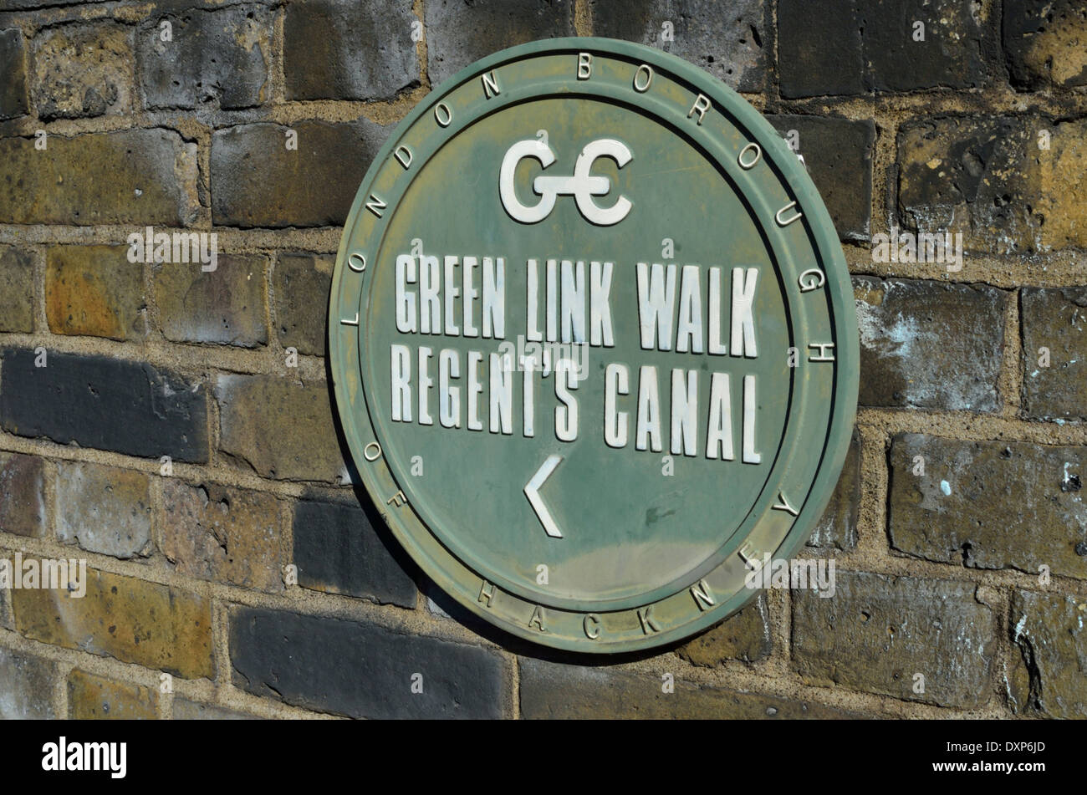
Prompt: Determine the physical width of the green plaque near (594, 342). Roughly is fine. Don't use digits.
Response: Thirty-three centimetres

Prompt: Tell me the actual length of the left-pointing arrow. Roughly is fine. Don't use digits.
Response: Four centimetres

